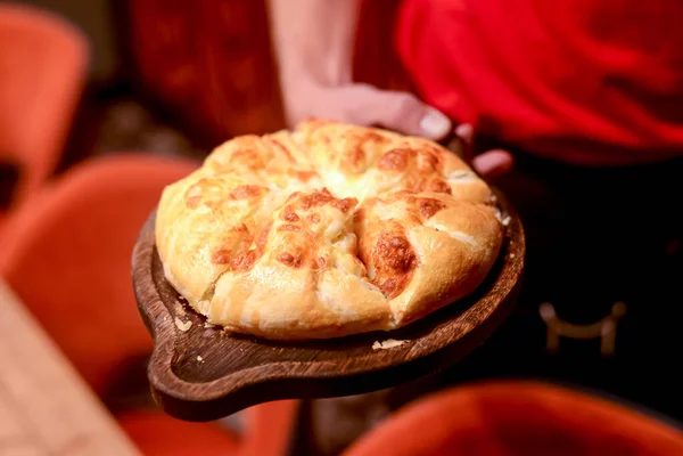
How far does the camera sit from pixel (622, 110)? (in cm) around 92.8 centimeters
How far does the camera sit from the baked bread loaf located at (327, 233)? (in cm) around 72.7 centimeters
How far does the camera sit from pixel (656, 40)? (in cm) around 89.1 centimeters
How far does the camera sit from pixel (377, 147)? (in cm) around 80.4 centimeters
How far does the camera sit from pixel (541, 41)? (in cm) around 92.1 centimeters
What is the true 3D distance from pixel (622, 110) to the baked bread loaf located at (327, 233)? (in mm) around 336 millimeters
